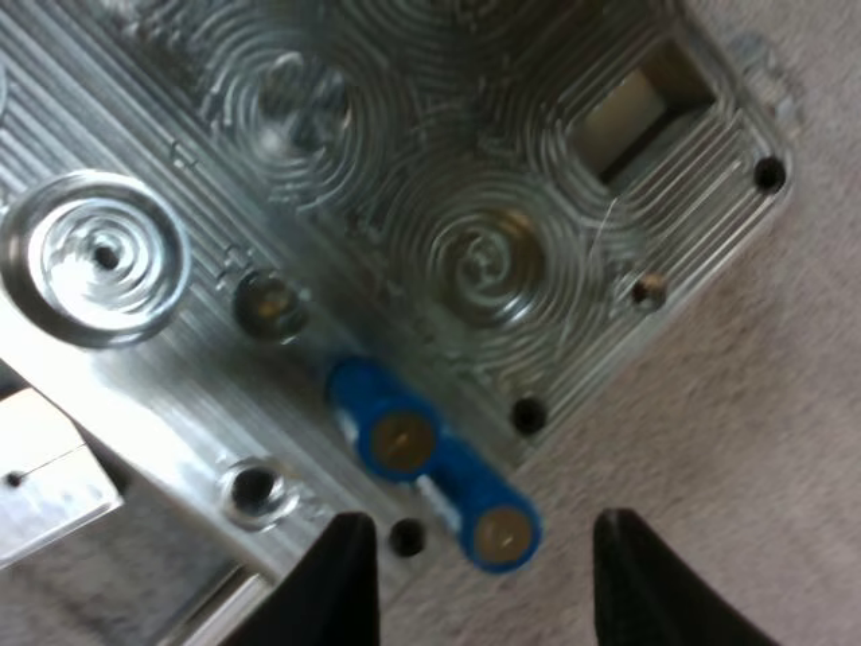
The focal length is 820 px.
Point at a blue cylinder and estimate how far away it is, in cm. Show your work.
Pixel: (393, 427)
Endpoints: (354, 446), (410, 390)
Span in pixels = √((410 − 354)² + (446 − 390)²) = 79 px
True span ≈ 1.6 cm
Distance = focal length × true span / span in pixels = 820 × 1.6 / 79 = 16.6 cm
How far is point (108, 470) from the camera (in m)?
0.223
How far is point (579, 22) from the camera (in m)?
0.204
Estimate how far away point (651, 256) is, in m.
0.220
